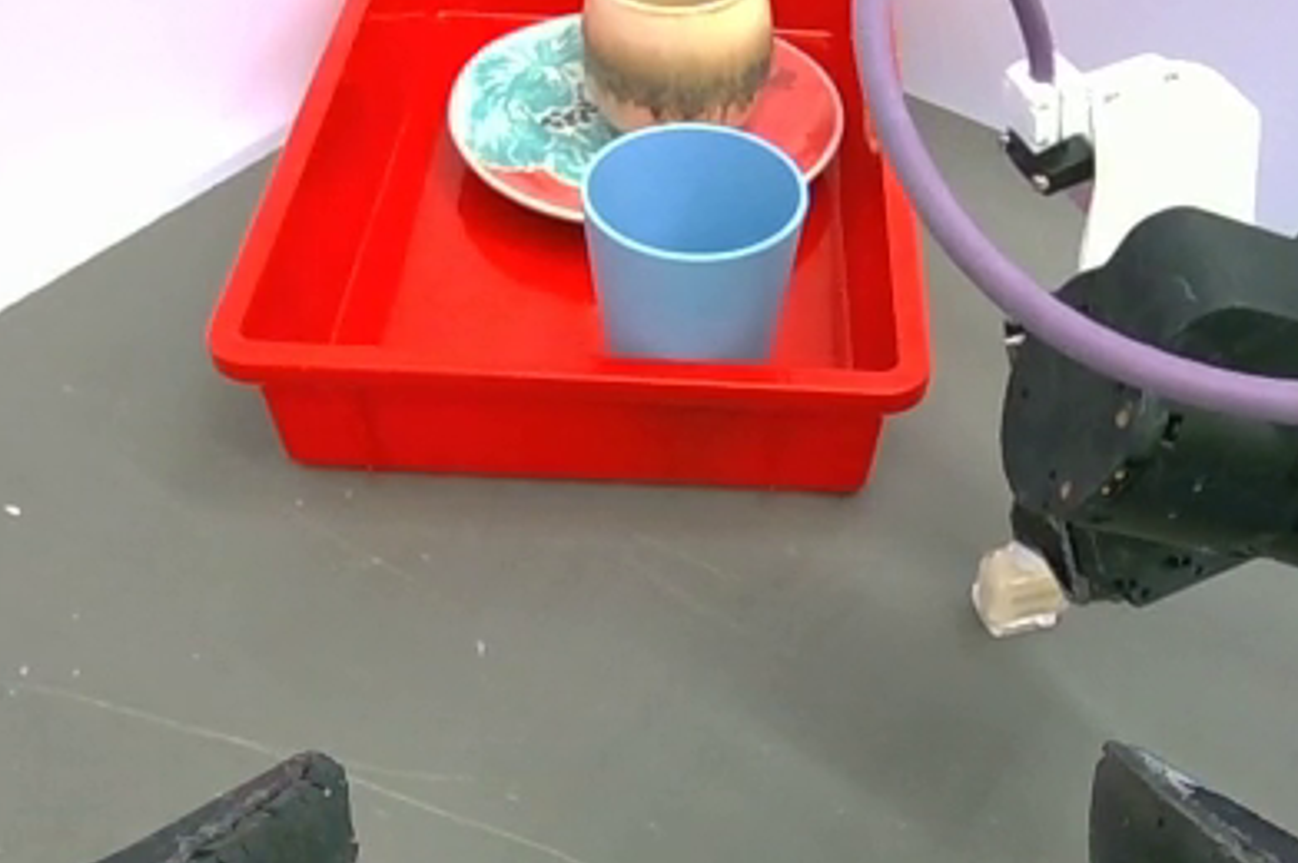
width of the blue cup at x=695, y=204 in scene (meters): 0.078
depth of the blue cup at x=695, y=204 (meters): 0.542
